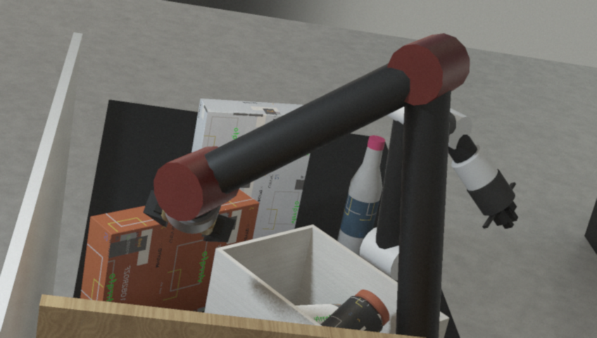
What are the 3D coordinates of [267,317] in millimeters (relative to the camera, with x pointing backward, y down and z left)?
(-1630, 214, 44)

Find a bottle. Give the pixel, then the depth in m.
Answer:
(362,198), 2.076 m

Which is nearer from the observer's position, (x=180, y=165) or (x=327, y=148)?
(x=180, y=165)

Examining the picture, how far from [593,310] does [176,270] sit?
2462 mm

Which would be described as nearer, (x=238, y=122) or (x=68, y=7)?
(x=238, y=122)

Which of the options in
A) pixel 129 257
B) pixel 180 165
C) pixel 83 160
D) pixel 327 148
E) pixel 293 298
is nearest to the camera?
pixel 180 165

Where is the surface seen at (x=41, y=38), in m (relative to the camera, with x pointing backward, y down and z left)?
(-5.321, -0.614, 1.207)

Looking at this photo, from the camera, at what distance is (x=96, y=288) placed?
1702mm

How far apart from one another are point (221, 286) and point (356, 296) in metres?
0.209

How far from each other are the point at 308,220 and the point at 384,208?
1.407 feet

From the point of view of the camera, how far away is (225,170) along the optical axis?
1.263 m

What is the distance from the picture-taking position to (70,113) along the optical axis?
2.459m

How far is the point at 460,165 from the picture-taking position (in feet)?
6.805

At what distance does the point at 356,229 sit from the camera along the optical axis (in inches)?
82.76

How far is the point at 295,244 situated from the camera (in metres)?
1.811

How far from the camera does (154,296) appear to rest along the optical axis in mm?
1763

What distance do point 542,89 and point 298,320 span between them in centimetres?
469.9

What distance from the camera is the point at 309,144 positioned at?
126.8 cm
